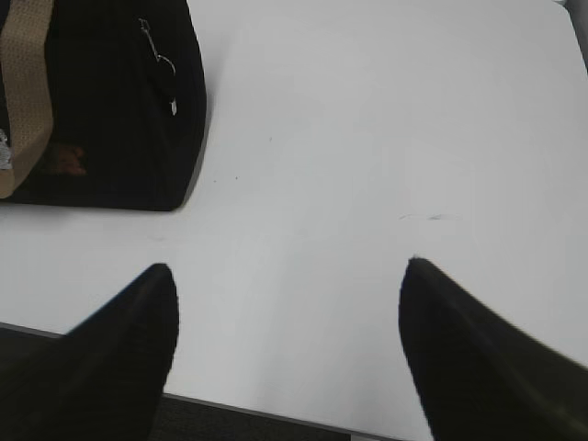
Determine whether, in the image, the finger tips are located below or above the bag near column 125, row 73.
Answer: below
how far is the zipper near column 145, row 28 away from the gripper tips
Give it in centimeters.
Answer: 24.9
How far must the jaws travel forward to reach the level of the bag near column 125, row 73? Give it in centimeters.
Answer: 19.9
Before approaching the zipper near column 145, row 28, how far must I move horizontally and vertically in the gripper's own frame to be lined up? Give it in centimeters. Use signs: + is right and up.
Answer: (-9.2, 5.5)
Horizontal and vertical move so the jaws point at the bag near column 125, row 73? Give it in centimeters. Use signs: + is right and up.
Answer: (-10.1, 3.0)
